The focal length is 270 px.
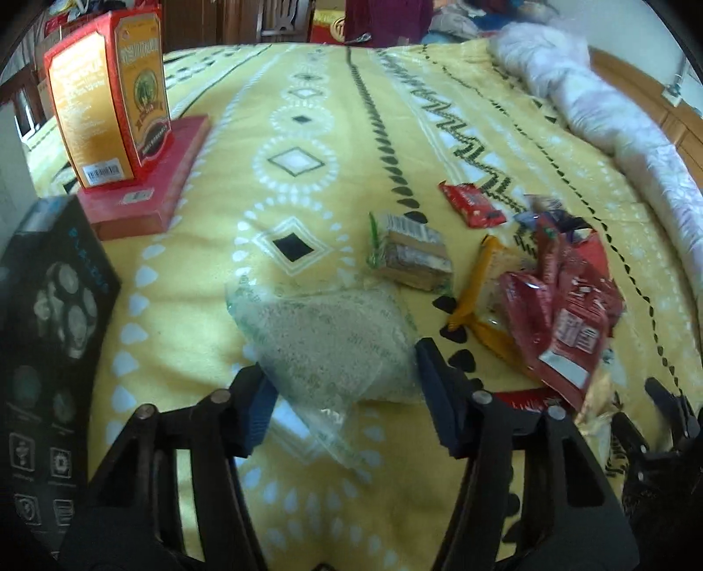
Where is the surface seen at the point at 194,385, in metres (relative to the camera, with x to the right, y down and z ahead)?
(-0.070, 0.049, 0.102)

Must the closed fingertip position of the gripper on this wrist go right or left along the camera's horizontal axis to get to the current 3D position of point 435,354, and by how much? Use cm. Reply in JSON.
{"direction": "right", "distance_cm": 3.5}

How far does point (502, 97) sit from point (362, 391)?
82.8 centimetres

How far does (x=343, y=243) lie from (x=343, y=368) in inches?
3.50

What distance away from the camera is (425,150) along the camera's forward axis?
268mm

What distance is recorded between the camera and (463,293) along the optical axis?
6.15 inches

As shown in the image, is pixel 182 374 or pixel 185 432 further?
pixel 182 374

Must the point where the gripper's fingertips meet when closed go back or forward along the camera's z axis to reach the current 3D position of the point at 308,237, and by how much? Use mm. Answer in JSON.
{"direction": "forward", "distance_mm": 32}

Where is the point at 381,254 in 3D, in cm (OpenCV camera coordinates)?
(1.9, -1.3, 14.5)

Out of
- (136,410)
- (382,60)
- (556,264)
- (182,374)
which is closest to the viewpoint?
(136,410)

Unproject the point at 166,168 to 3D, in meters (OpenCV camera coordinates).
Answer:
(-0.146, -0.090, 0.169)

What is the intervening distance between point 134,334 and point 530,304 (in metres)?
0.205

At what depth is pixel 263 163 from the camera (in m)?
0.203

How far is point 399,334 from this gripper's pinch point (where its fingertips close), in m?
0.035

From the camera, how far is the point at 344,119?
0.914ft

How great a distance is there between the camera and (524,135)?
380mm

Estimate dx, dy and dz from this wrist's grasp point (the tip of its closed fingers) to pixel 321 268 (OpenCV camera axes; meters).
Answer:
(-0.014, -0.041, 0.020)

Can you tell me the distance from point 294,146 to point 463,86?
0.617m

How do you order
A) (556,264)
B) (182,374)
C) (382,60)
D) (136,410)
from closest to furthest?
(136,410)
(182,374)
(556,264)
(382,60)

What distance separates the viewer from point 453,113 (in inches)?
14.50

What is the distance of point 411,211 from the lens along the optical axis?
19.5 cm

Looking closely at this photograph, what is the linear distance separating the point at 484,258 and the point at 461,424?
0.129m

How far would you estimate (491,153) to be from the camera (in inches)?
11.84

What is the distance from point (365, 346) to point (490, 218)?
16.8 cm

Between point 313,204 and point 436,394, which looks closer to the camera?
point 436,394

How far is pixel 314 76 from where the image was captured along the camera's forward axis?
37.8 cm

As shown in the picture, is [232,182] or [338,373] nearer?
[338,373]
